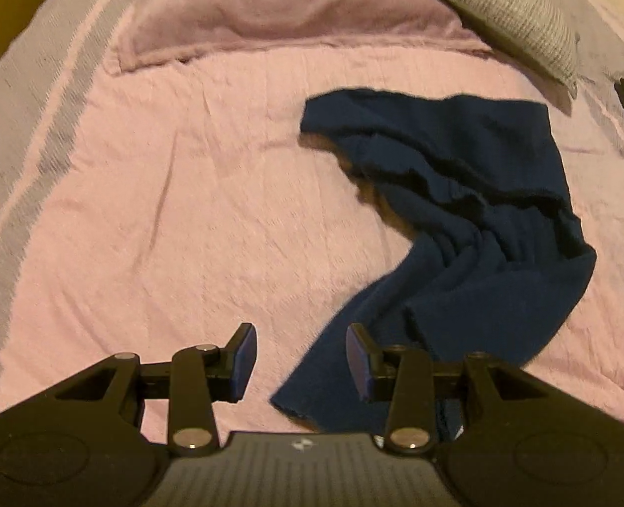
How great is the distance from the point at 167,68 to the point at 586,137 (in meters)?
0.814

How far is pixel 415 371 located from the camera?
3.58 inches

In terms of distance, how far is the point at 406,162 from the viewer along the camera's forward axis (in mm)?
441

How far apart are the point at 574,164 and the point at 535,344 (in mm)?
383

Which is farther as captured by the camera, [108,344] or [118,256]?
[118,256]

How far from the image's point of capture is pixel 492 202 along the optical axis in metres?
0.459

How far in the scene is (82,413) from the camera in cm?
6.1

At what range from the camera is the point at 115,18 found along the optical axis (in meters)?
0.609

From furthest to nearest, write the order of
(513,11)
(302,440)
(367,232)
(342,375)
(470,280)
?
(513,11)
(367,232)
(470,280)
(342,375)
(302,440)

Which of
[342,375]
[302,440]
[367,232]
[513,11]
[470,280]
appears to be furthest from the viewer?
[513,11]

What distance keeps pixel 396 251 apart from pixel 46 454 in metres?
0.421

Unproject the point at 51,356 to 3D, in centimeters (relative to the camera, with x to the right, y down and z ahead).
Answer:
(-28.1, 11.4, 32.3)

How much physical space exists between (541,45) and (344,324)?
68.7 cm

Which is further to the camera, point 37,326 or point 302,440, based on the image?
point 37,326

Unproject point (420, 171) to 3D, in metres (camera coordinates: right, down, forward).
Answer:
(0.131, -0.099, 0.430)

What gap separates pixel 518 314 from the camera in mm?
360

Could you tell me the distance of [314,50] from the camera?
613 millimetres

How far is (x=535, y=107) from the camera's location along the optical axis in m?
0.469

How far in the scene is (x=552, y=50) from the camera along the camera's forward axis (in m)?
0.561

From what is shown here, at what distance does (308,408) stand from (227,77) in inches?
20.14

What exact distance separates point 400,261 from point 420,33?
51.5 cm

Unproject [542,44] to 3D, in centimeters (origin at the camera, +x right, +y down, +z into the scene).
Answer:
(47.4, -42.0, 56.5)

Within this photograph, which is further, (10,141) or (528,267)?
(10,141)
